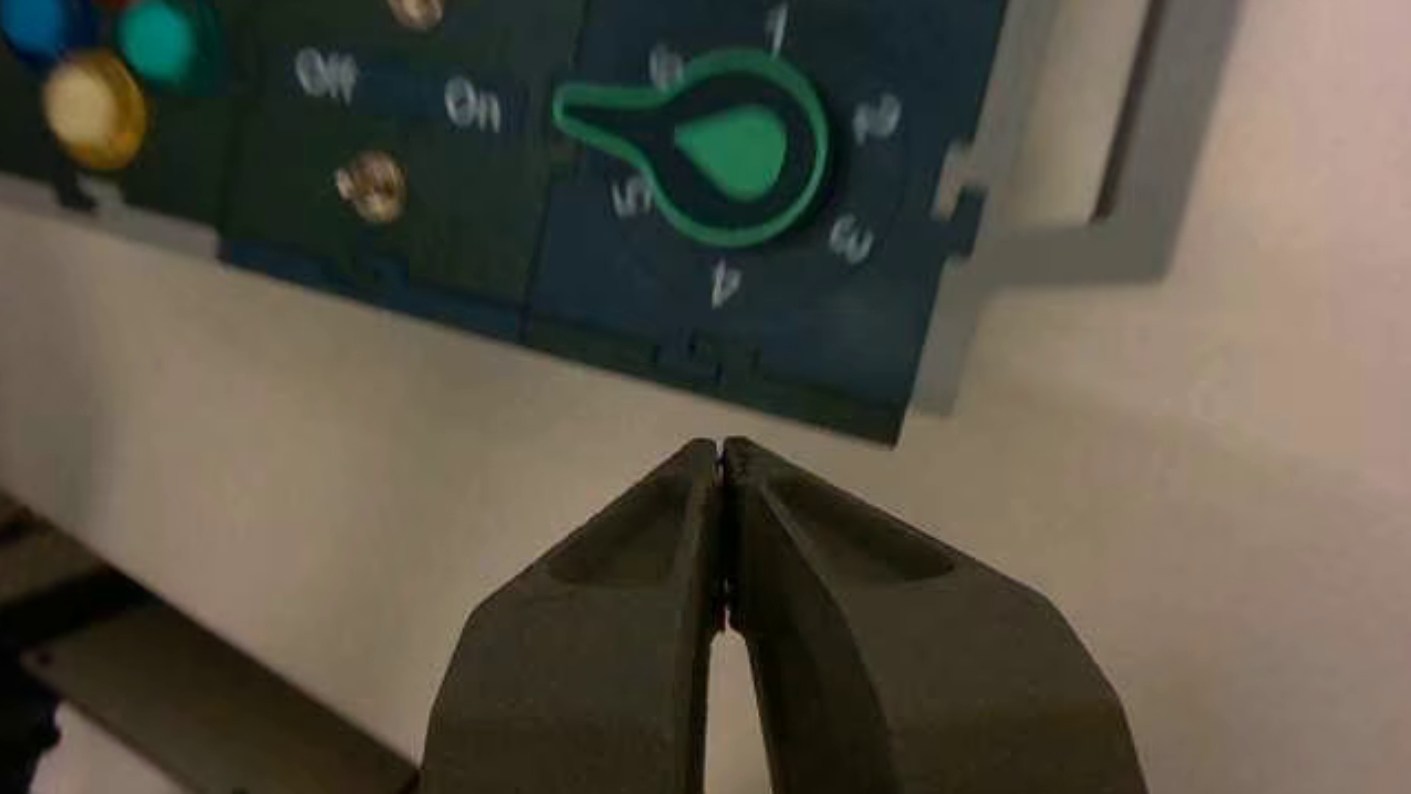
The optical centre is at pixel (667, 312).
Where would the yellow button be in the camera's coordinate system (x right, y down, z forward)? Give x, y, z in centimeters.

(-16.6, -6.3, 27.0)

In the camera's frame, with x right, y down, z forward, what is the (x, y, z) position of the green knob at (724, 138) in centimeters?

(1.2, -3.8, 20.6)

